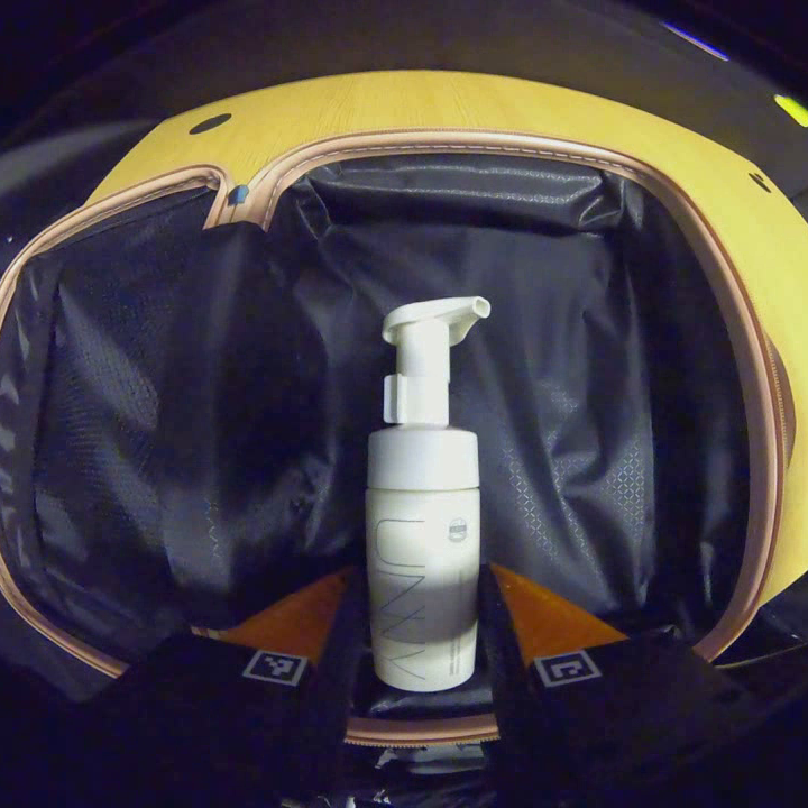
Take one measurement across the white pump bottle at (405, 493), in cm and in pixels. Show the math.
True span ≈ 3.5 cm
Endpoints: (366, 492), (479, 496)
Span in the image = √((479 − 366)² + (496 − 492)²) = 113 px
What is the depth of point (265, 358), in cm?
14.2
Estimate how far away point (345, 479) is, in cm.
16.7
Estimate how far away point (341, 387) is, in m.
0.173
